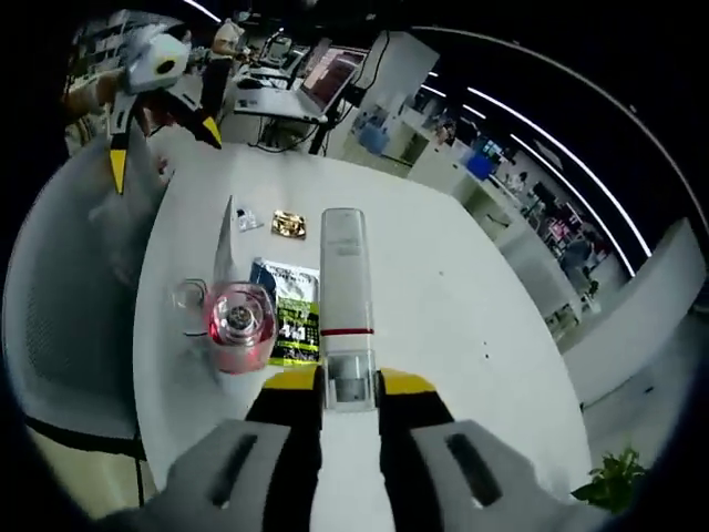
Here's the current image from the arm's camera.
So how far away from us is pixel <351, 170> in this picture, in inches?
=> Approx. 27.9 in.
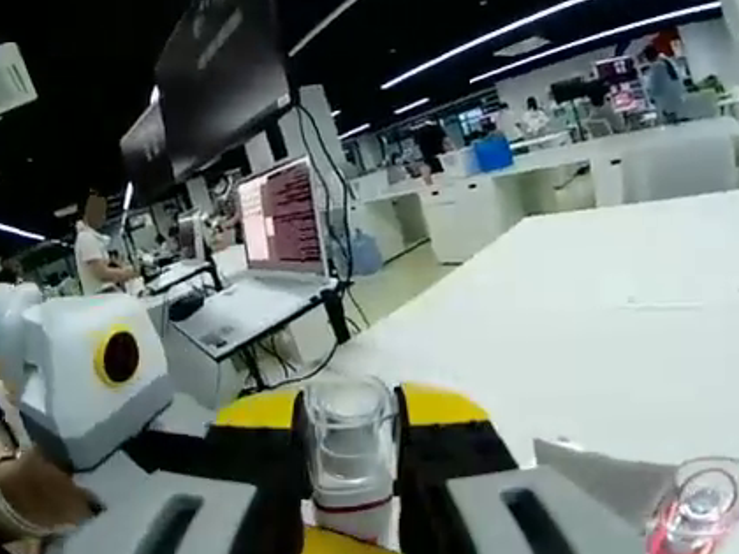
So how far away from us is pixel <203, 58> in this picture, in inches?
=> Approx. 22.2 in.
